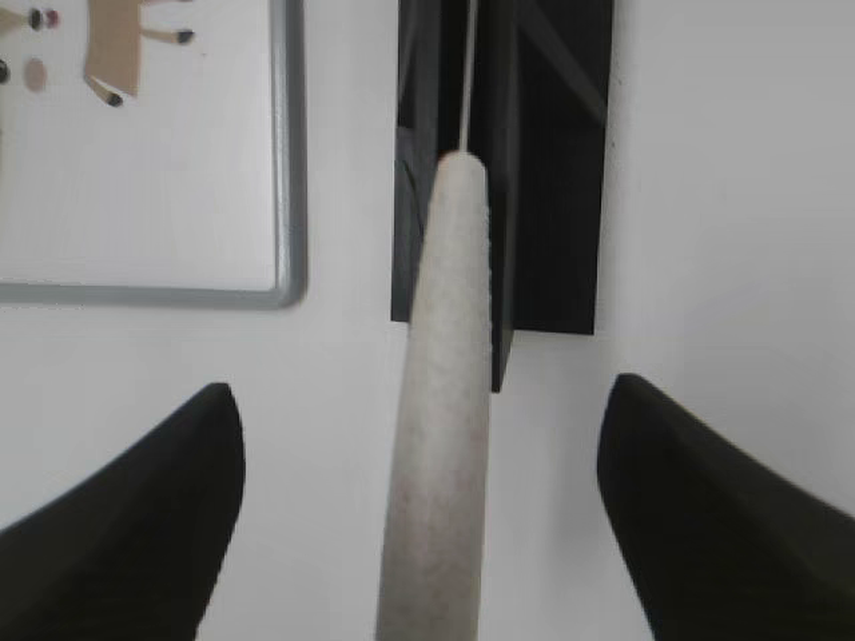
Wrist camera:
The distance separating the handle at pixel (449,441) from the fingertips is 0.006 metres.
